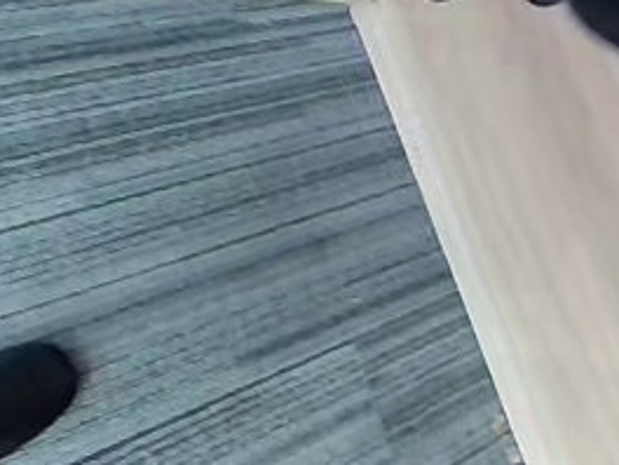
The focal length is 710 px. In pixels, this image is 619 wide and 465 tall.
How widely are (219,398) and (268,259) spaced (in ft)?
0.38

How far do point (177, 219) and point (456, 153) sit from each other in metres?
0.25

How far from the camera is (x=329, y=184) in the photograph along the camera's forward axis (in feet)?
2.21

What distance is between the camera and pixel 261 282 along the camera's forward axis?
0.64m

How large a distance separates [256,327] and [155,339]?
7.9 cm

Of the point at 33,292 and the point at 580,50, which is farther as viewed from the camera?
the point at 580,50

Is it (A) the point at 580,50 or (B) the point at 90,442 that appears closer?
(B) the point at 90,442

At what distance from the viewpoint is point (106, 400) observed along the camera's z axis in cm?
59.3

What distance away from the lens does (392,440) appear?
2.129ft

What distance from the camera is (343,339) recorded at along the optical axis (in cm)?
65.2

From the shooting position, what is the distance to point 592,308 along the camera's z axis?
2.165ft

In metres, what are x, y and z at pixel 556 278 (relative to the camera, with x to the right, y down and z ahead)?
(0.233, 0.044, 0.655)

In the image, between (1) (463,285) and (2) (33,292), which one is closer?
(2) (33,292)

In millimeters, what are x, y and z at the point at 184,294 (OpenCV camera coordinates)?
(-98, 47, 620)

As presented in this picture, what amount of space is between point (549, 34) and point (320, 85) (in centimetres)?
25.1

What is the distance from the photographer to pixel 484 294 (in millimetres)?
650

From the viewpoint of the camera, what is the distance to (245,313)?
0.63 m

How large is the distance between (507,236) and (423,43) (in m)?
0.20

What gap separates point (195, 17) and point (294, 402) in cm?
35.2

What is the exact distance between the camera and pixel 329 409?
0.64 metres

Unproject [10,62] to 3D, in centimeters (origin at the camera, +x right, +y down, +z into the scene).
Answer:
(-23.7, -14.1, 61.1)
